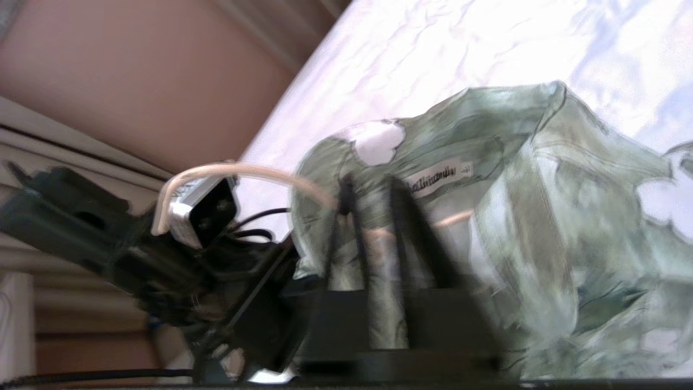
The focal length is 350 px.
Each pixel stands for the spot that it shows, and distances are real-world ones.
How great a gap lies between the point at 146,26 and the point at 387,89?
108.7 centimetres

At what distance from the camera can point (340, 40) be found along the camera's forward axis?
890 mm

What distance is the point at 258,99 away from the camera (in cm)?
169.3

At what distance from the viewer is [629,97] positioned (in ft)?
1.557

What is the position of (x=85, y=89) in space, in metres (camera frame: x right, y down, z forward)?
(-0.983, -0.402, 1.299)

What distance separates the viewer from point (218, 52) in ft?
4.884

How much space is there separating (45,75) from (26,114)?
0.503 ft

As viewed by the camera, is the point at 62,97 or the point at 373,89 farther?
the point at 62,97

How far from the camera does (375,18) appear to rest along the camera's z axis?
2.757 feet

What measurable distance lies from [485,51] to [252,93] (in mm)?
1270

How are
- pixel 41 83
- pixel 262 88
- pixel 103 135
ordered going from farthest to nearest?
pixel 262 88
pixel 103 135
pixel 41 83

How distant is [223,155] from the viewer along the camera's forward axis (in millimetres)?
1743

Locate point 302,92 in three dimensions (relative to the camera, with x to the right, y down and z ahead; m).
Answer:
(-0.116, -0.271, 0.917)

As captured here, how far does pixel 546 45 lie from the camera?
1.869ft

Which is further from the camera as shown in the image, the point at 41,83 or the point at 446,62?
the point at 41,83

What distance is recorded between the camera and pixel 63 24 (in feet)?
3.834

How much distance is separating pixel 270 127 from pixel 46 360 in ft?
4.849

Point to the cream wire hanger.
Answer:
(233, 170)
